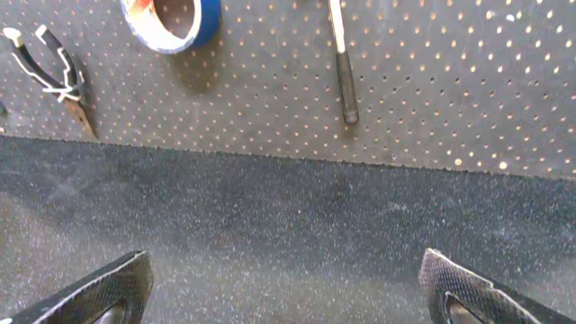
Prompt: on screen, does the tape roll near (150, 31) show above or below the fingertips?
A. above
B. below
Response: A

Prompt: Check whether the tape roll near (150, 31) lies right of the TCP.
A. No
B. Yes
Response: A

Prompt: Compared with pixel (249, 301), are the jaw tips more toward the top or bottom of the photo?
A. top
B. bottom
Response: A

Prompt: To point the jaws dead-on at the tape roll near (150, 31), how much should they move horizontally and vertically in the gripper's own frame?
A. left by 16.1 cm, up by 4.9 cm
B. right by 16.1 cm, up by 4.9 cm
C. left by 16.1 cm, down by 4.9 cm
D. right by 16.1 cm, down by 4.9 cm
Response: A

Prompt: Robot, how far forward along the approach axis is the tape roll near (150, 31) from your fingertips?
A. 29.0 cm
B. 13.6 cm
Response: A

